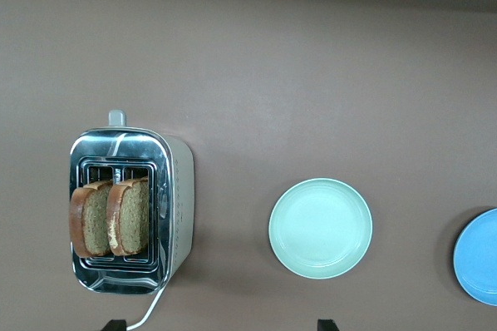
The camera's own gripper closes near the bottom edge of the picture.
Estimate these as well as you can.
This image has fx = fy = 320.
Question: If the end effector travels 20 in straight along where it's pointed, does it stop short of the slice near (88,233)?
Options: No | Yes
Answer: No

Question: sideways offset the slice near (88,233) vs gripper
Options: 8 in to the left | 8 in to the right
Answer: 8 in to the left

